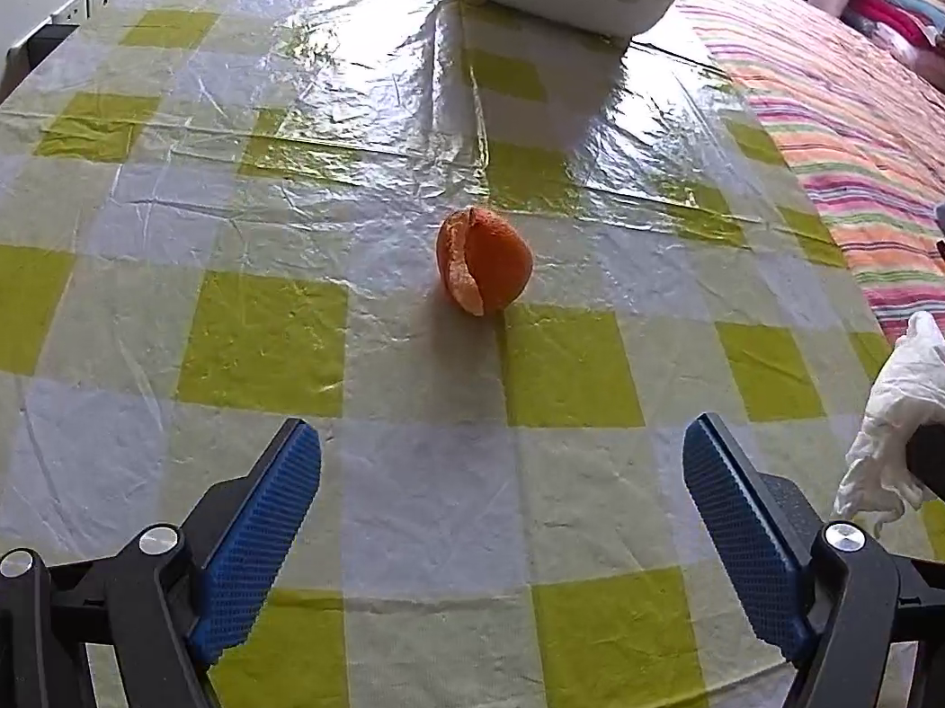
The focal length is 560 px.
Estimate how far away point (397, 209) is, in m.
0.241
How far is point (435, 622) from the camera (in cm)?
13.8
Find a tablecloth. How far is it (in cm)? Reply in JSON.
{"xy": [283, 128], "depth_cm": 25.4}
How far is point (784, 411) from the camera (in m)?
0.234
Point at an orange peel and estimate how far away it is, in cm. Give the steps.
Position in the image: (483, 271)
Edge pixels: (441, 223), (516, 298)
Apparent size = sqrt((516 - 441)**2 + (298 - 223)**2) = 106 px
Physical size ~ 3.9 cm
Depth = focal length * physical size / apparent size = 560 * 3.9 / 106 = 20.6 cm
